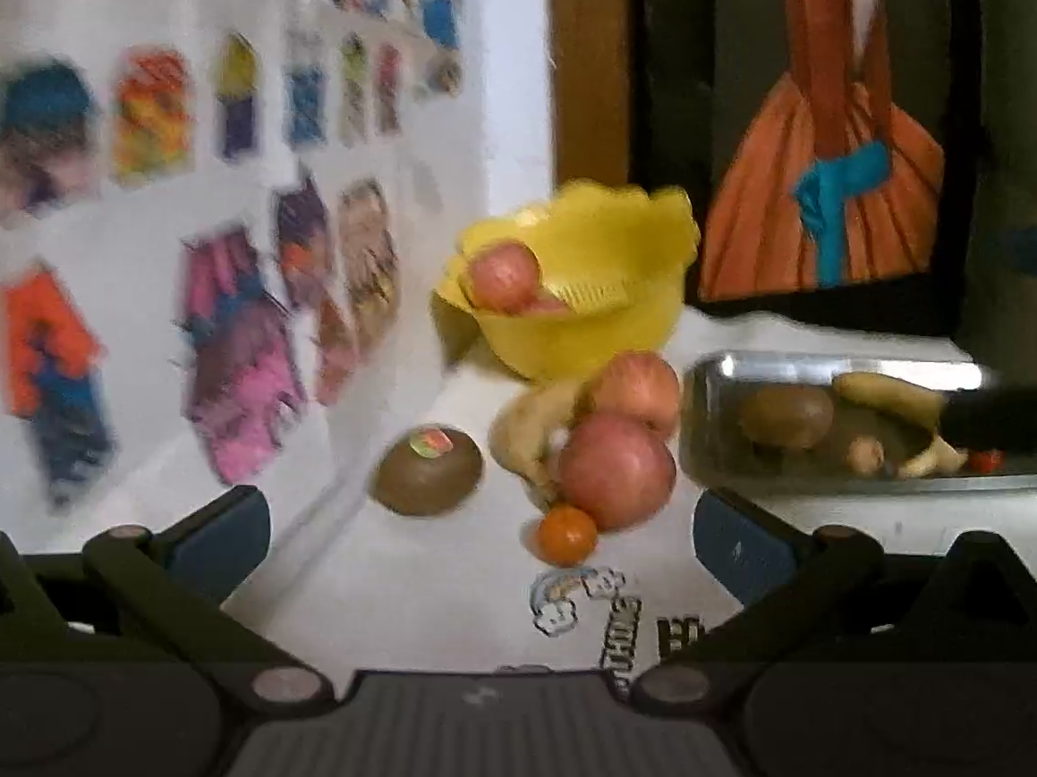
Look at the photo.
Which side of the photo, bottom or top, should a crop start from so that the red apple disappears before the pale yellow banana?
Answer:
top
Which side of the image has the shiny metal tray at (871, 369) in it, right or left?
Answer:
right
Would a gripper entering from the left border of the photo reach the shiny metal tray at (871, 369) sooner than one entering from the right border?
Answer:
no
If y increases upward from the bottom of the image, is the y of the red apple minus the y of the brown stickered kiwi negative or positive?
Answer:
positive
